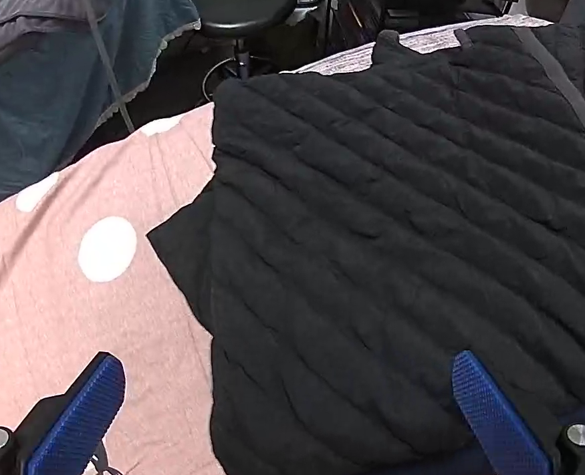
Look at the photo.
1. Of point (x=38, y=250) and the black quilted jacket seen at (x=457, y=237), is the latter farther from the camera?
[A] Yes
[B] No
B
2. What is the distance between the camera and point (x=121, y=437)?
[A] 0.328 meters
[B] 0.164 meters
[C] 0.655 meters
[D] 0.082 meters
A
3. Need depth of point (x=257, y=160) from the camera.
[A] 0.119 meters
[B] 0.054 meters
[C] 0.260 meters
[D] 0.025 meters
C
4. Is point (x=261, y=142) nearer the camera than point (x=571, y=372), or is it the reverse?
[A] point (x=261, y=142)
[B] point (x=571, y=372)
B
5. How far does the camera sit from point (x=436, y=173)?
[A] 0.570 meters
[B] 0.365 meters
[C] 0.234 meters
C
